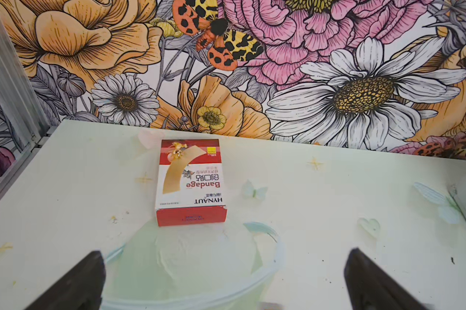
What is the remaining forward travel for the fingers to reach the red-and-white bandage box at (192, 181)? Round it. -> 24 centimetres
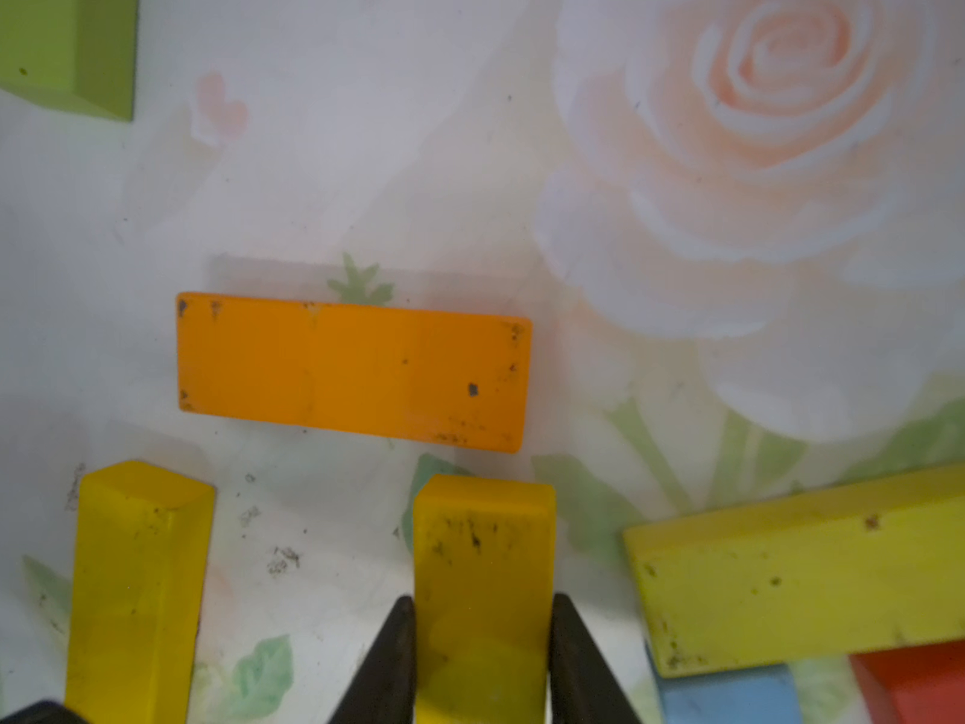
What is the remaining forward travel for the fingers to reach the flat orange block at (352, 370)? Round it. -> 2 centimetres
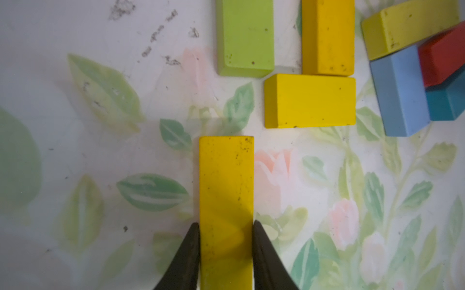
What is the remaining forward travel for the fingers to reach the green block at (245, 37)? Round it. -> 4 centimetres
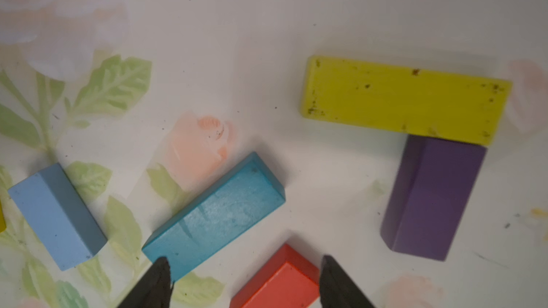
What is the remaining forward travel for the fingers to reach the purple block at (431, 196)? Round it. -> 3 centimetres
